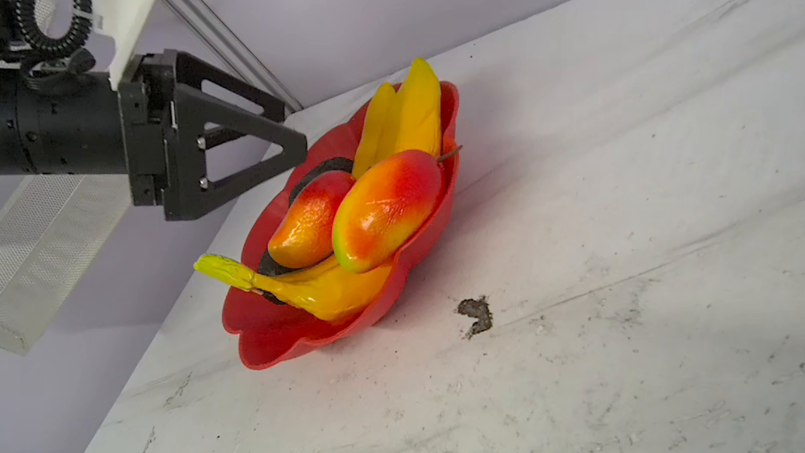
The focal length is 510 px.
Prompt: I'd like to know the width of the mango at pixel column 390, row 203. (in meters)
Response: 0.045 meters

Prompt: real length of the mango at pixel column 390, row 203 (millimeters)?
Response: 81 millimeters

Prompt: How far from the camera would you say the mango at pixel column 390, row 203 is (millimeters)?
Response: 296 millimeters

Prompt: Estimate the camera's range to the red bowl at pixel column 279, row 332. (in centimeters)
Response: 38.1 centimeters

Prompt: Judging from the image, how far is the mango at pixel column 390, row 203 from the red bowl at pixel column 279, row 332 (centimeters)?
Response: 13.9 centimeters

